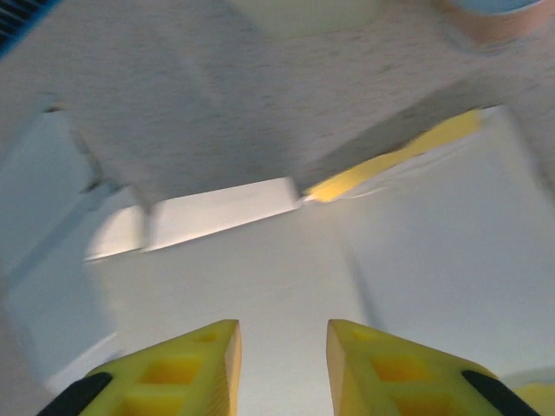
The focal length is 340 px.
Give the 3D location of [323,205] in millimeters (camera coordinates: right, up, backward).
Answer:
(40, 5, -299)

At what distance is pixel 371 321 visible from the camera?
0.285 meters

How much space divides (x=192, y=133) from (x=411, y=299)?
261 millimetres

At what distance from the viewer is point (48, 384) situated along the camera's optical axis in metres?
0.422

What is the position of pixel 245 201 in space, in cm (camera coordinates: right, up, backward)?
(-2.3, 0.7, -23.4)

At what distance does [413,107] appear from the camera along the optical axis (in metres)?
0.267

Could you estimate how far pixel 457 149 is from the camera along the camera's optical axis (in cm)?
25.6

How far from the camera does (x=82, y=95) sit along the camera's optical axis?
41.6 centimetres

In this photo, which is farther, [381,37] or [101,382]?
[381,37]

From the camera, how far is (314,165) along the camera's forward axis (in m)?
0.301

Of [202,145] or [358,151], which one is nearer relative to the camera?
[358,151]

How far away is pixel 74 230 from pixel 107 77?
186 mm

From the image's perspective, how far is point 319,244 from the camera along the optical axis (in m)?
0.301

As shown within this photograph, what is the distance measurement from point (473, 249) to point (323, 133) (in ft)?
0.498

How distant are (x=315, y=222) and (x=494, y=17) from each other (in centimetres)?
18.7

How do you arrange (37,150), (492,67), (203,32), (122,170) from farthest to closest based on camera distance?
(37,150)
(122,170)
(203,32)
(492,67)

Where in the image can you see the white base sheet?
[286, 277]

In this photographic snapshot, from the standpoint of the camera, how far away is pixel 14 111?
1.547 ft
